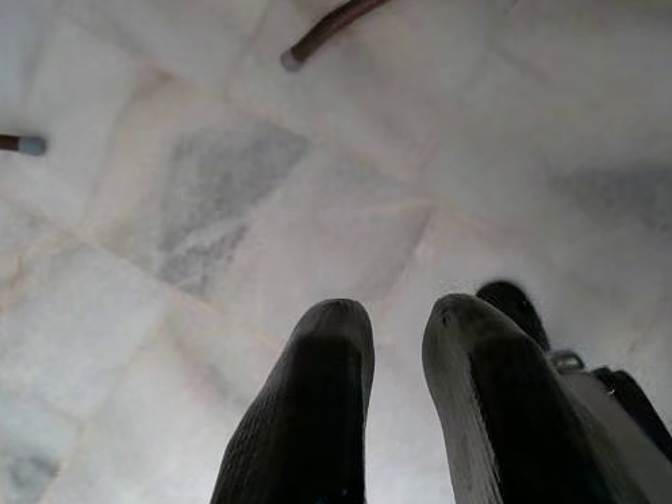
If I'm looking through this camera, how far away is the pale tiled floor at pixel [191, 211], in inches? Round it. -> Approximately 28 inches
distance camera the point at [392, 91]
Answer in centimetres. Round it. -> Approximately 67 centimetres
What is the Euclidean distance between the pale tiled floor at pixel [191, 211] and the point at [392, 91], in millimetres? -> Approximately 296 millimetres
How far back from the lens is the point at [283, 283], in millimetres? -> Approximately 689 millimetres
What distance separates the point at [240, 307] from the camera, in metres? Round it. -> Approximately 0.70 metres
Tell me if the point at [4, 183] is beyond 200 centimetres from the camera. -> No
